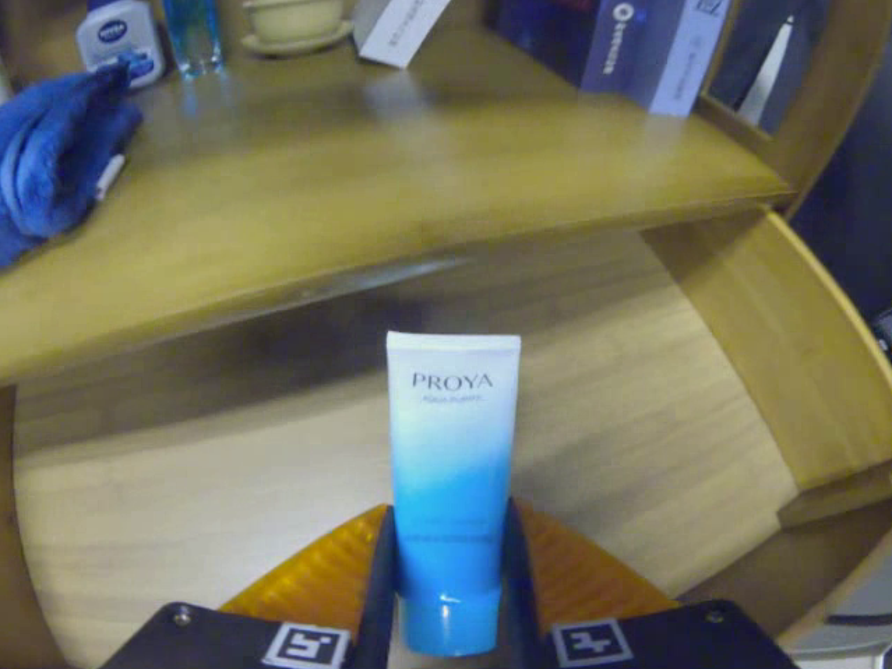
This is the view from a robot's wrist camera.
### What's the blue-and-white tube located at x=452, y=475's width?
I'd put it at 3.3 centimetres.

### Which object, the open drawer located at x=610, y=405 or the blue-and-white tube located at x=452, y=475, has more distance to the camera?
My answer is the open drawer.

